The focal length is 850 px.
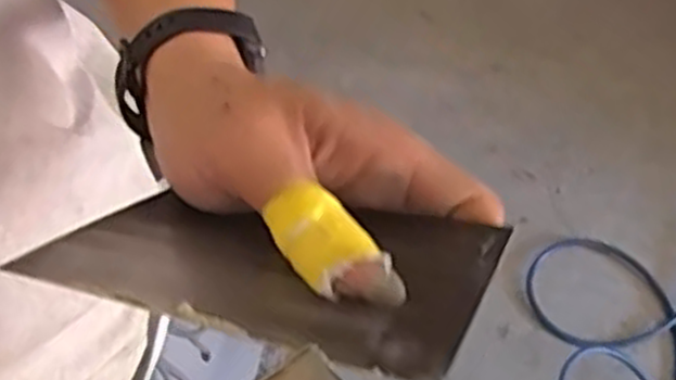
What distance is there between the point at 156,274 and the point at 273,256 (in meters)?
0.04

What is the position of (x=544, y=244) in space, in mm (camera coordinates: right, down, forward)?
(374, 99, 1536)

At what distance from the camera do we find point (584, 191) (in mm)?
1618

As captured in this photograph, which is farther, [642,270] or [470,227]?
[642,270]

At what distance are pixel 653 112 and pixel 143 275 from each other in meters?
1.60

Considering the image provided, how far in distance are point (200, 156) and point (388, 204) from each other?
0.07 meters

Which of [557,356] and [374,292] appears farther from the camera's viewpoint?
[557,356]

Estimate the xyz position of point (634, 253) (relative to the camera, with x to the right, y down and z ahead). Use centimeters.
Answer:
(54.1, 11.6, 154.0)

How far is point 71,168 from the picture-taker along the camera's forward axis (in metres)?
0.40

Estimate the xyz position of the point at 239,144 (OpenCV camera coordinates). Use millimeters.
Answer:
(-31, -14, 268)

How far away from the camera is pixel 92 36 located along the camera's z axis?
0.55 metres

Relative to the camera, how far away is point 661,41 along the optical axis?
175.5 centimetres

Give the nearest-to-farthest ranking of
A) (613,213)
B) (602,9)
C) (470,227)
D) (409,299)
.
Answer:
(409,299) < (470,227) < (613,213) < (602,9)

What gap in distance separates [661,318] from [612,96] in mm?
480

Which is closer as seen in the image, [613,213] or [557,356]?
[557,356]

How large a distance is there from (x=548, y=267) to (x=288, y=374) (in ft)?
4.37

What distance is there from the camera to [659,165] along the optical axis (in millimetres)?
1635

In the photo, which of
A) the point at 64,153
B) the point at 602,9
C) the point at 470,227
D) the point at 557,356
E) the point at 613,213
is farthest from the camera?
the point at 602,9

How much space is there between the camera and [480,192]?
28.3 centimetres

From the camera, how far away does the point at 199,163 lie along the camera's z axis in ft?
0.90

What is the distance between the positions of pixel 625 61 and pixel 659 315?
555 mm

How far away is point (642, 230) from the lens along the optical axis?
61.64 inches

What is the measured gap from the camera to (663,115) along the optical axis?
5.527ft
